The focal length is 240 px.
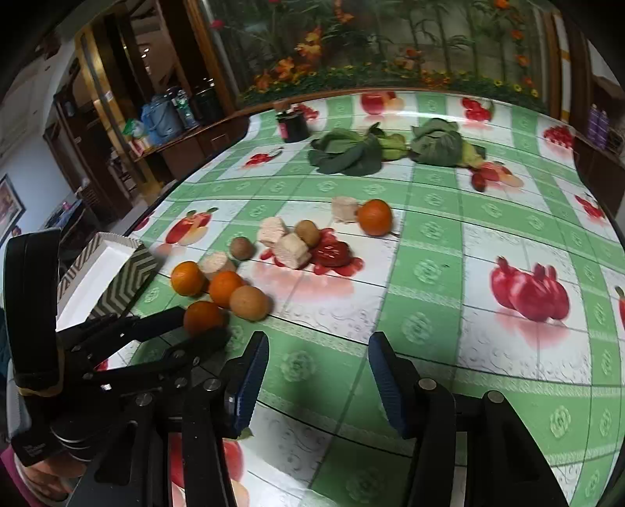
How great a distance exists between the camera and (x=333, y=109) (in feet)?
1.418

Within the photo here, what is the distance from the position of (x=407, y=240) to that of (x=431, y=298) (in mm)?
61

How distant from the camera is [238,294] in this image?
0.562 feet

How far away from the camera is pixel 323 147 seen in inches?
12.07

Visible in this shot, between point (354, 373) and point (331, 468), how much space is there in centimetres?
6.2

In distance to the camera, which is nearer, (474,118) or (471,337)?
(471,337)

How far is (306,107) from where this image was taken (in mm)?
455

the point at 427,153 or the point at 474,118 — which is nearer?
the point at 427,153

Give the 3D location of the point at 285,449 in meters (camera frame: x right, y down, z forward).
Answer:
(-0.017, 0.102, 0.115)

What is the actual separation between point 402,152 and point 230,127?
4.381 feet

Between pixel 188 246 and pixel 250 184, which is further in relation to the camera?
pixel 250 184

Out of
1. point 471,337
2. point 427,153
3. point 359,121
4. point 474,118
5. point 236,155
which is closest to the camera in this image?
point 471,337

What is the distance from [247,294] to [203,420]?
119 millimetres

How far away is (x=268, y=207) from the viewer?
278mm

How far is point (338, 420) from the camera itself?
0.123 metres

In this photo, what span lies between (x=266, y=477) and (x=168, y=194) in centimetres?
50.1

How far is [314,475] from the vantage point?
0.335 feet

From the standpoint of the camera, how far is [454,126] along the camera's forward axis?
0.270 m

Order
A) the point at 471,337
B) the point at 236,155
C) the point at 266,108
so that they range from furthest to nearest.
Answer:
1. the point at 266,108
2. the point at 236,155
3. the point at 471,337

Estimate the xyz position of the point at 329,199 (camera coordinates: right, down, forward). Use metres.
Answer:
(0.017, -0.088, 0.260)

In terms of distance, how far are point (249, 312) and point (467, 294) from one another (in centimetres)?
16.2

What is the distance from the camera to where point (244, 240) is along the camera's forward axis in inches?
8.55

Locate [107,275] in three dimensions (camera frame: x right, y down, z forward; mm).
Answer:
(-321, -4, 271)
